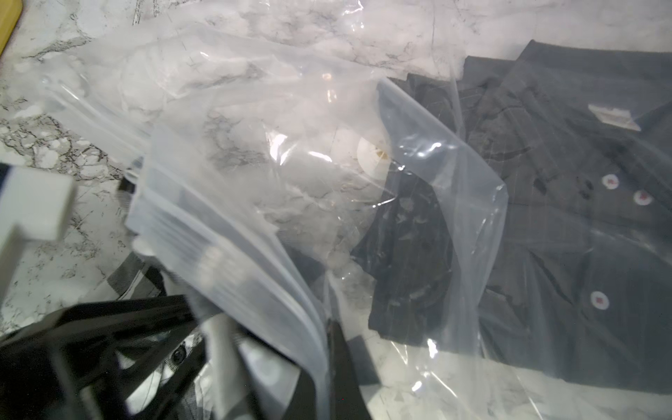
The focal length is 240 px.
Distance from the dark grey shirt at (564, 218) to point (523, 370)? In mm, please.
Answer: 103 mm
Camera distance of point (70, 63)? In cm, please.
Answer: 30.1 cm
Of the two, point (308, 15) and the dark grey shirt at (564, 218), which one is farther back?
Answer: point (308, 15)
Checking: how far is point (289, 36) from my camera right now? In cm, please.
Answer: 28.5 cm
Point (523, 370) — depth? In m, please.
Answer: 0.164 m
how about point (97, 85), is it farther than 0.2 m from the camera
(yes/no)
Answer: yes
